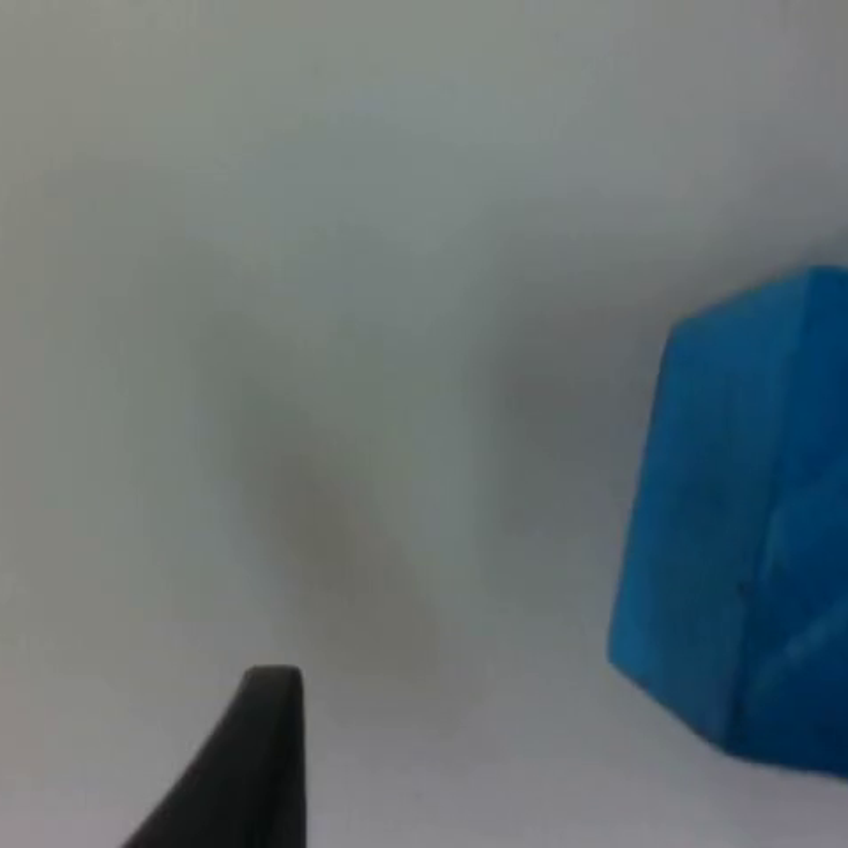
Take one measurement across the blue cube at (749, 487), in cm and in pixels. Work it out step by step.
Actual size: about 5.2 cm
Endpoints: (749, 290), (749, 760)
Size in the image = 760 - 290 = 470 px
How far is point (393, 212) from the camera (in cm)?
15.9
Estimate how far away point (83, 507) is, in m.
0.159
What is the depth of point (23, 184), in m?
0.161
